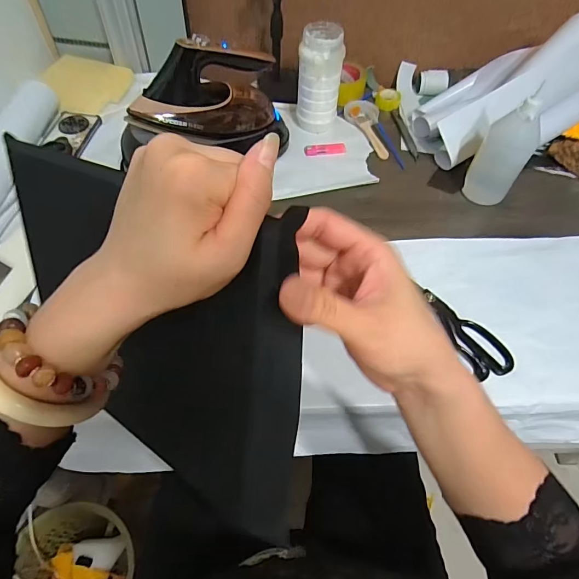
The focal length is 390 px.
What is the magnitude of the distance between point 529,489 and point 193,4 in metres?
0.92

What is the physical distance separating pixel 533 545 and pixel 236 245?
0.983 feet

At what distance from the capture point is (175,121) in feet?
1.99

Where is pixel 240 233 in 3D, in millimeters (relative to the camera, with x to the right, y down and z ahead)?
(-23, -27, 186)

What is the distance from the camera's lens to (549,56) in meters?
0.69

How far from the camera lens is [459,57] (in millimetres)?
841

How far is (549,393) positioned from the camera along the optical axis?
503 millimetres

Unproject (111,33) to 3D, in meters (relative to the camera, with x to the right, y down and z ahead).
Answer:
(-0.356, -0.512, 0.782)

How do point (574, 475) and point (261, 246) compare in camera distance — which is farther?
point (574, 475)

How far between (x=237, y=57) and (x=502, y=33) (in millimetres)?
578

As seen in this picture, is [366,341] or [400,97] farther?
[400,97]

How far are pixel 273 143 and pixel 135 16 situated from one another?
794mm

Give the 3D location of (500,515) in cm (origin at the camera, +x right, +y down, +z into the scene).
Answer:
(15.3, 16.3, 28.2)

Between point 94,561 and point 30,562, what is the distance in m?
0.12

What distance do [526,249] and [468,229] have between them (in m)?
0.10

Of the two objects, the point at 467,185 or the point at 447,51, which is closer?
the point at 467,185

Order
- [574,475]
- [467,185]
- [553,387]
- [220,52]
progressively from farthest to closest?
[574,475] > [467,185] > [220,52] > [553,387]

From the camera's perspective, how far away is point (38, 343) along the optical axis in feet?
0.69

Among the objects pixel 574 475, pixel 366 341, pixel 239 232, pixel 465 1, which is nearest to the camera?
pixel 239 232

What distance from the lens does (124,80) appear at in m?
0.91

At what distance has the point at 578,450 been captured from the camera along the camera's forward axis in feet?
3.45

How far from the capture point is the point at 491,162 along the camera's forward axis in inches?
24.76

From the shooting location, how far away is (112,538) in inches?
33.56
